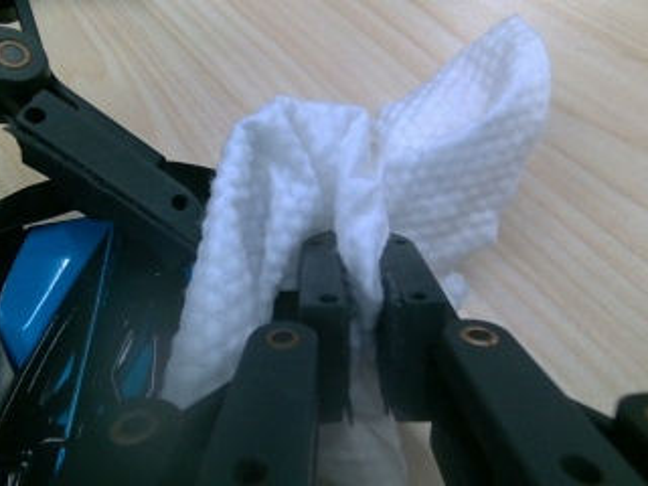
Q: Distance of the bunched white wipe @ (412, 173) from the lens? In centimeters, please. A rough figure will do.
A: approx. 9 cm
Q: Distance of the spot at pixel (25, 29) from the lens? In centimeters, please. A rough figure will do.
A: approx. 8 cm
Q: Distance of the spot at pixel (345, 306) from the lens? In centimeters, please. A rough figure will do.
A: approx. 7 cm
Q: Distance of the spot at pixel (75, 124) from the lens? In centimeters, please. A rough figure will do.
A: approx. 8 cm
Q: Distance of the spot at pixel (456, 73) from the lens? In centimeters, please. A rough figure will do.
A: approx. 10 cm
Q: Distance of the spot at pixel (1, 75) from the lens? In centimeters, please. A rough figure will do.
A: approx. 7 cm
